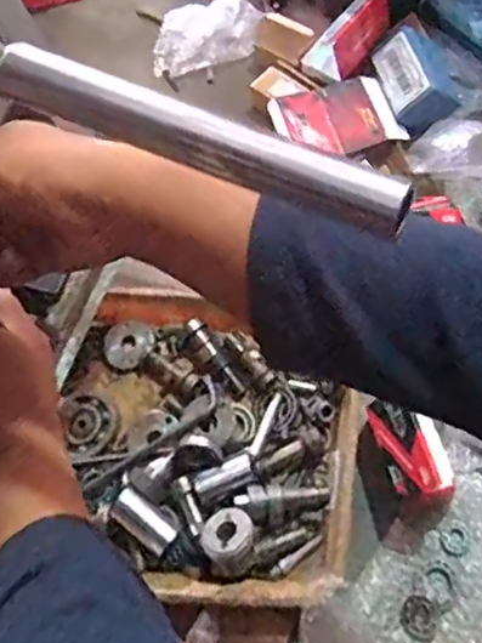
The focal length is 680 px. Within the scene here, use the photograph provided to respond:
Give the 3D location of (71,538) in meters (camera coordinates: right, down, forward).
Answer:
(-0.088, 0.110, 0.417)

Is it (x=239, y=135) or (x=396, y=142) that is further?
(x=396, y=142)

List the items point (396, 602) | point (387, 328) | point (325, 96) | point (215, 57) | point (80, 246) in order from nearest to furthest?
1. point (387, 328)
2. point (80, 246)
3. point (396, 602)
4. point (325, 96)
5. point (215, 57)

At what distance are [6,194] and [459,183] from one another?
63.7cm

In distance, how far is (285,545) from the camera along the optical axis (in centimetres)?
71.7

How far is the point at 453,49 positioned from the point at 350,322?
0.67 meters

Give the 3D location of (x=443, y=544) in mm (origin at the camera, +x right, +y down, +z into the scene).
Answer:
(199, 209, 702)

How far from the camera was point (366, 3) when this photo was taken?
2.710ft

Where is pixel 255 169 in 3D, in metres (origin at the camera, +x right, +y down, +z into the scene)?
(0.006, -0.060, 0.265)

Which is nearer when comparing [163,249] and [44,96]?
[44,96]

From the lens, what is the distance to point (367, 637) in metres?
0.68

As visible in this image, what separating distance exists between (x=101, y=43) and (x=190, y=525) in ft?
2.32

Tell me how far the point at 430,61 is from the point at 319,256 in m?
0.65

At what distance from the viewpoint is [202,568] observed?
719 millimetres

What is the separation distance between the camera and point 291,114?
831mm

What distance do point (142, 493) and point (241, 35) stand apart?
0.64 meters

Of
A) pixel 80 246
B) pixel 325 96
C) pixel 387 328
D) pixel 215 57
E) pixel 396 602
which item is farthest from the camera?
pixel 215 57

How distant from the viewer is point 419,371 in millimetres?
339

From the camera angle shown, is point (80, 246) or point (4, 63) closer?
point (4, 63)

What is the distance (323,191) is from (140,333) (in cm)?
58.3

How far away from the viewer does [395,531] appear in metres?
0.71

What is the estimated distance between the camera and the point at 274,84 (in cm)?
89.8

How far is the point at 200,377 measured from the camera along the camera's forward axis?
0.77 meters
